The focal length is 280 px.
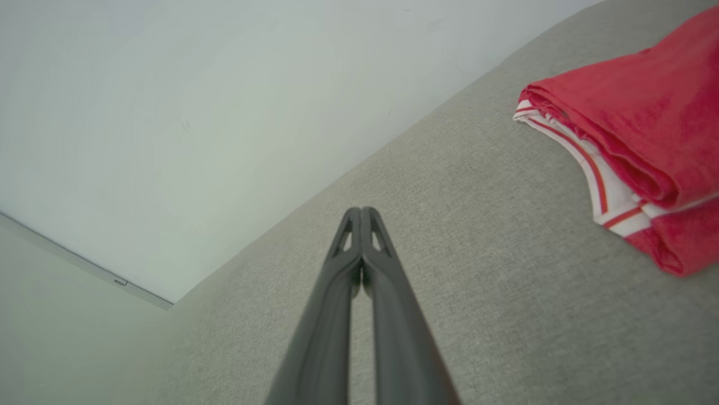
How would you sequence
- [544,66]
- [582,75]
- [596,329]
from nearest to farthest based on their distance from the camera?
[596,329], [582,75], [544,66]

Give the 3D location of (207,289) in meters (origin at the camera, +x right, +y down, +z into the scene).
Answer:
(-0.294, 0.184, 0.538)

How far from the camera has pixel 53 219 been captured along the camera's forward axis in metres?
0.778

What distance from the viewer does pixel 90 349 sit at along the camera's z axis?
2.593 ft

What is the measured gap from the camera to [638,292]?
0.129 m

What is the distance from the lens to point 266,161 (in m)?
0.679

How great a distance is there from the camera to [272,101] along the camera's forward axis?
60.0 centimetres

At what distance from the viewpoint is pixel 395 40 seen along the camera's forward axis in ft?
1.768

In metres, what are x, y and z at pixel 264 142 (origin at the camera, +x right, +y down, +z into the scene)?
(-0.217, -0.129, 0.651)

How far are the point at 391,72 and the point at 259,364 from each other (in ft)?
1.790

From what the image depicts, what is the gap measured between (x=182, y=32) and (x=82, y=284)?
0.865 metres

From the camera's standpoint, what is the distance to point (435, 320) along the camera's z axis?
0.186 metres

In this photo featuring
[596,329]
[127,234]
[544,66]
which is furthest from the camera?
[127,234]

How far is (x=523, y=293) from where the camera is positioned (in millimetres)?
163

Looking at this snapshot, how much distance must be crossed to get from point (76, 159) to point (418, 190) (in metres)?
0.871

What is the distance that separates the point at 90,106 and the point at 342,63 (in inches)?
22.93

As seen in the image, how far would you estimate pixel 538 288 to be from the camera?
15.9cm

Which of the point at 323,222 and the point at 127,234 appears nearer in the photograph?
the point at 323,222

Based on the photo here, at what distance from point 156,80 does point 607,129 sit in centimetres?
74.0

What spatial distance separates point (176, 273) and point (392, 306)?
3.516ft

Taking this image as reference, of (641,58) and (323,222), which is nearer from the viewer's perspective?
(641,58)

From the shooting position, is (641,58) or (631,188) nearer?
(631,188)

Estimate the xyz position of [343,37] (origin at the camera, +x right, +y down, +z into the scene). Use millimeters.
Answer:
(-26, -310, 536)
